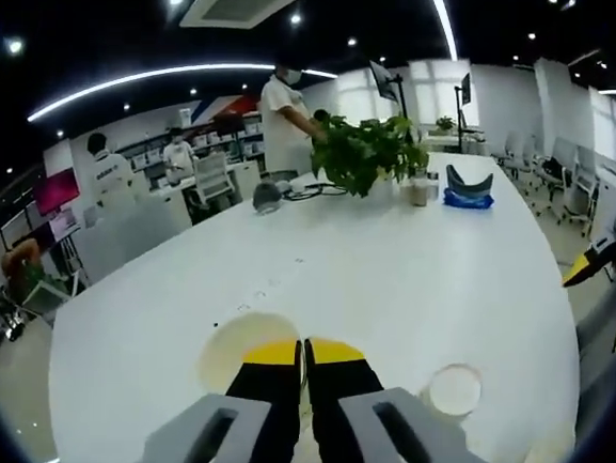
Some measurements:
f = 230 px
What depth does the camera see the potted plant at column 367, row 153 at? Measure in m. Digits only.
0.564
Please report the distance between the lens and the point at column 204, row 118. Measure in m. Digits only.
4.786
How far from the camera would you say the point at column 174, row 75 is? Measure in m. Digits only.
3.178
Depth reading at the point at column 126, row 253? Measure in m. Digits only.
0.665
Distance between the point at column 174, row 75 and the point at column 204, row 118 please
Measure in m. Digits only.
1.641
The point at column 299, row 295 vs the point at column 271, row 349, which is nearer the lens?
point at column 271, row 349
